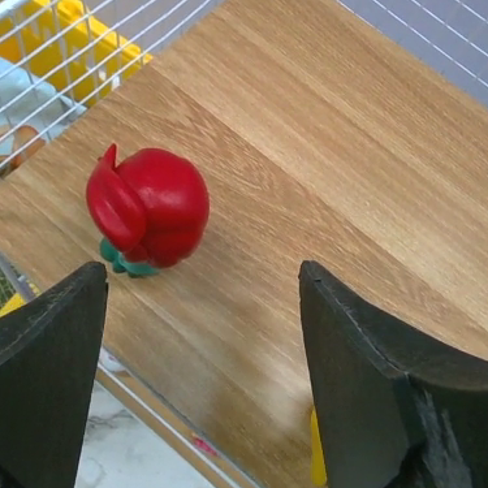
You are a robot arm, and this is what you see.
How far must the fingertips go to be at the little red toy, in inches? No need to be exact. Just the number.
=> 1
